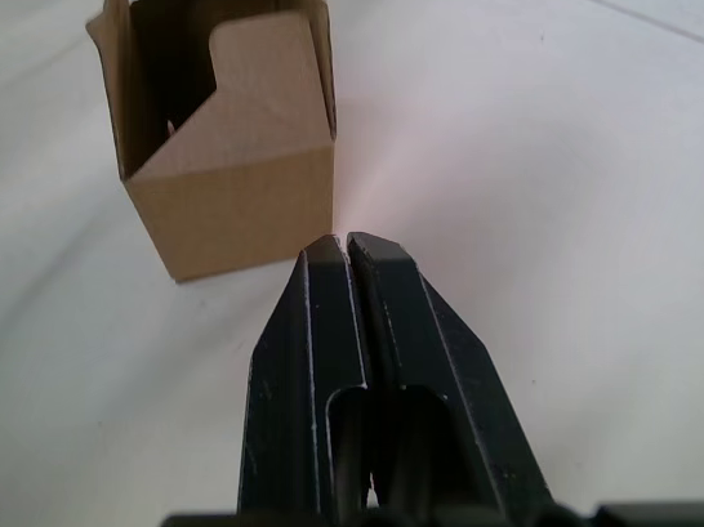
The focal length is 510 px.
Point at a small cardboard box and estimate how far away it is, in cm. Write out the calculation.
Location: (217, 61)
Endpoints: (111, 114), (330, 67)
Size in pixels = sqrt((330 - 111)^2 + (114 - 67)^2) = 224 px
Real size ≈ 6.4 cm
Distance from the camera = focal length * real size / size in pixels = 510 * 6.4 / 224 = 14.6 cm
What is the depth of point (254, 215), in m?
0.17
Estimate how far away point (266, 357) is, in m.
0.07
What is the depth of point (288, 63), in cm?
14.7
